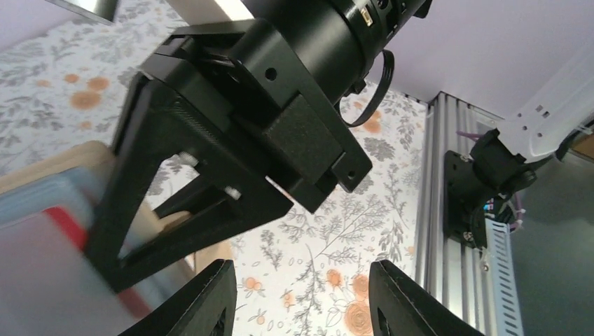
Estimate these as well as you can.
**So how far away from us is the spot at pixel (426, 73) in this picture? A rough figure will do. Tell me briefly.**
The distance from the camera to the spot at pixel (426, 73) is 72 centimeters.

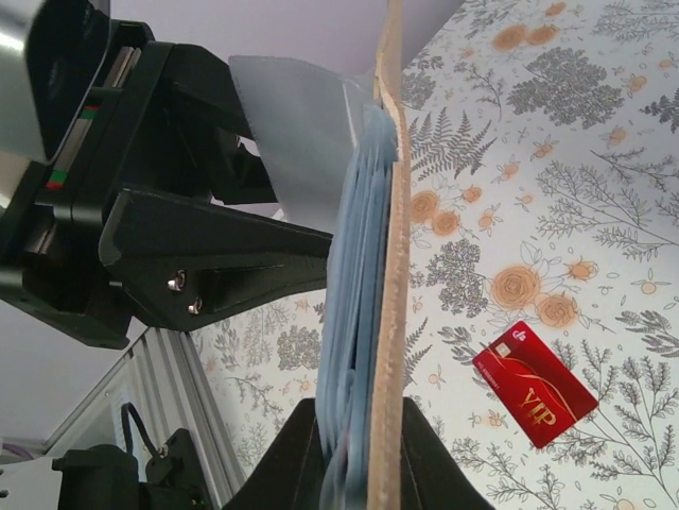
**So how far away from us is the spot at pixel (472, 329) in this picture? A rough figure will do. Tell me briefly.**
The distance from the camera to the spot at pixel (472, 329) is 39 centimeters.

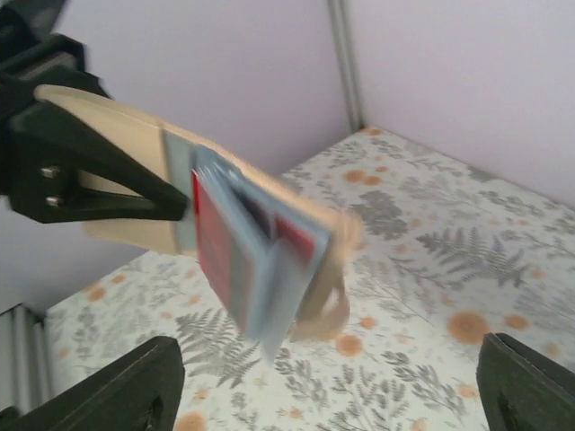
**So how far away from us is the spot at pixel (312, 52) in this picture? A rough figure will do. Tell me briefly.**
The distance from the camera to the spot at pixel (312, 52) is 75 centimeters.

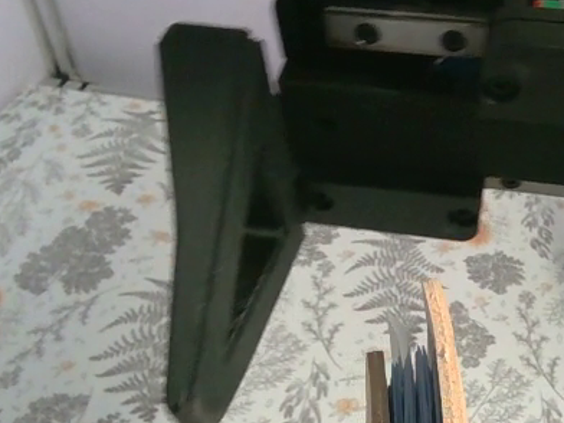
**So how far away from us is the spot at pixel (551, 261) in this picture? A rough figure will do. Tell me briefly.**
The distance from the camera to the spot at pixel (551, 261) is 61 centimeters.

